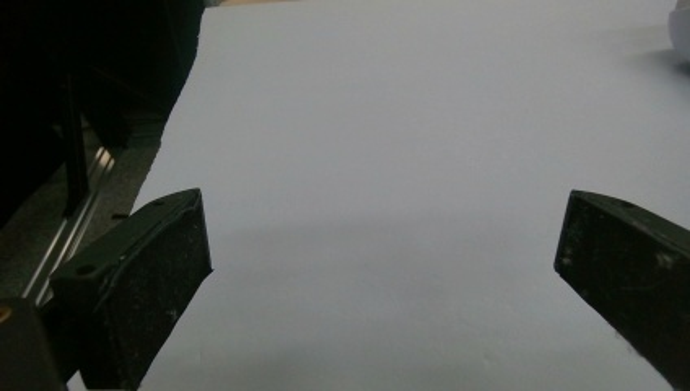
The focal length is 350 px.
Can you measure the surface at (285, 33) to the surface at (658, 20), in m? Estimated: 0.330 m.
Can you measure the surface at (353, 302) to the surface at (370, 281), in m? Estimated: 0.012 m.
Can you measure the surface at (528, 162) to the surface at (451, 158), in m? Estimated: 0.041 m.
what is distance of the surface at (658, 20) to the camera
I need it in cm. That's 30.9 cm.
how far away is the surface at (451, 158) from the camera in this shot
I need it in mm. It's about 197 mm away.
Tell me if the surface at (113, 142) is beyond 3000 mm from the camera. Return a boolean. false
